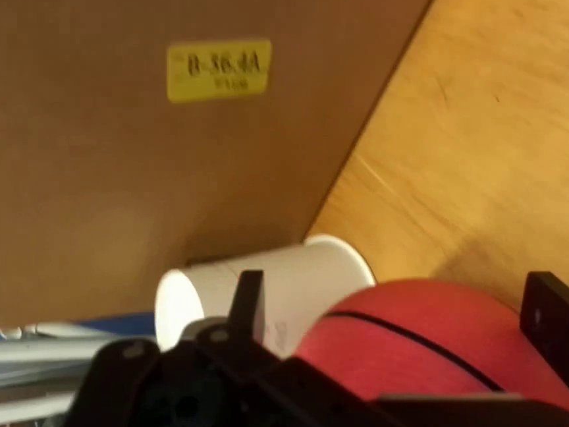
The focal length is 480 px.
Distance of the spot at pixel column 201, row 28 from camera < 14 cm? (yes/no)

No.

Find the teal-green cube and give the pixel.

Teal-green cube not found.

Find the depth of the spot at pixel column 301, row 291.

About 26.4 cm.

